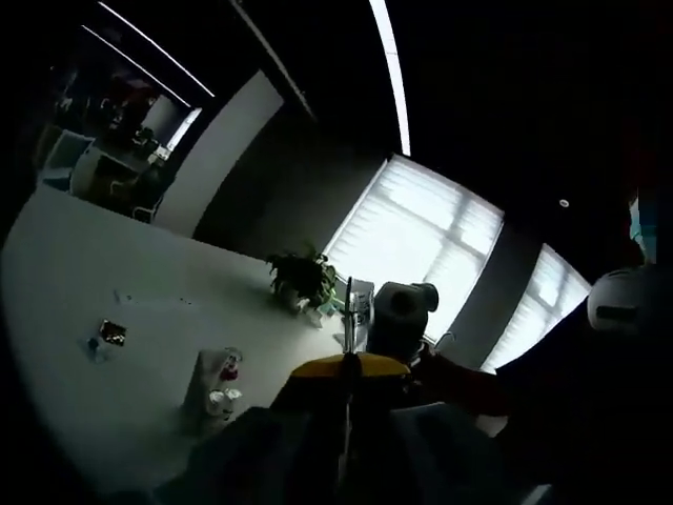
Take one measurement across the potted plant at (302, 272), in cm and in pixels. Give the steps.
True size ~ 31.4 cm
Edges: (298, 253), (310, 308)
Apparent size = sqrt((310 - 298)**2 + (308 - 253)**2) = 56 px
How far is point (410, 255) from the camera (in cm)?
252.5
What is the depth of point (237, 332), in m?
0.639
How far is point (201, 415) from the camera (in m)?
0.238
